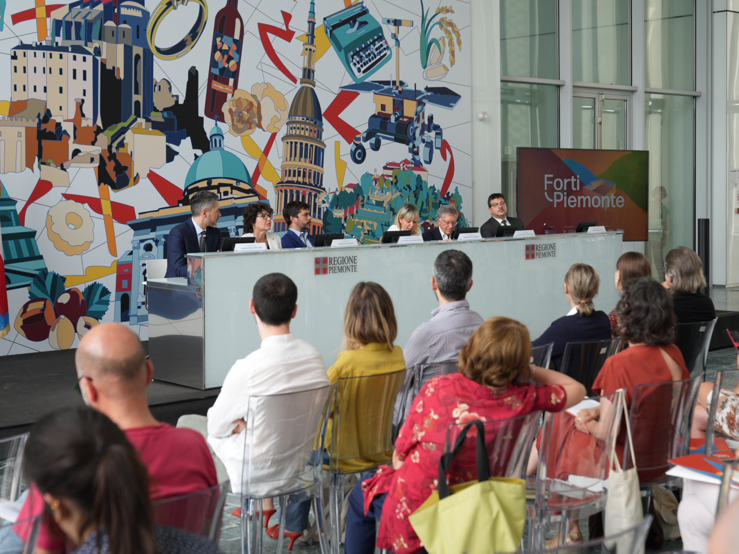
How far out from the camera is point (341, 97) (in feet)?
28.4

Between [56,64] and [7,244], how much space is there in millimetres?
1611

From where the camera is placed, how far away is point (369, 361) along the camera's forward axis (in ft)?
9.50

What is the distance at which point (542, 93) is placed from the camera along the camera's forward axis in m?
11.0

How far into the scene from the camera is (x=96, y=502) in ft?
3.75

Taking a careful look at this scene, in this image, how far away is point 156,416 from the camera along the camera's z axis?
15.4 ft

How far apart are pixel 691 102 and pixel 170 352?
1070 centimetres

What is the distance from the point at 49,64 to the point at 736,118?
10.8 m

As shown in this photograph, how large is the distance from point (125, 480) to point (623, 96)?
1198cm

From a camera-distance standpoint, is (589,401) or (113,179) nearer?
(589,401)

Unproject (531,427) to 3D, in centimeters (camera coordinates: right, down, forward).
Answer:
(47, 43, 222)

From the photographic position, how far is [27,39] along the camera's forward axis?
21.3ft

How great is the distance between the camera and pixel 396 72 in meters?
9.16

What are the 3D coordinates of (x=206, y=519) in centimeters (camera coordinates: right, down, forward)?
(-33, 48, 153)

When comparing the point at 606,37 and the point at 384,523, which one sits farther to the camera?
the point at 606,37

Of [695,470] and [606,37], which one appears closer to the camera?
[695,470]

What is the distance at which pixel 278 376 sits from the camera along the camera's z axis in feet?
8.85

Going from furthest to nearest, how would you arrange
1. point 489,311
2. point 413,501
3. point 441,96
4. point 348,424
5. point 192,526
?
point 441,96 → point 489,311 → point 348,424 → point 413,501 → point 192,526

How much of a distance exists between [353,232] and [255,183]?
1.45 m

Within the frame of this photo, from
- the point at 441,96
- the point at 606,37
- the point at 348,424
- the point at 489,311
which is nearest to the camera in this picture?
the point at 348,424

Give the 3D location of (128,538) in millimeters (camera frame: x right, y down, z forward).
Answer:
(-355, 385, 1133)

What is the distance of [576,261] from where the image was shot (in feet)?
24.9

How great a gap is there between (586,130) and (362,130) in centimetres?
428
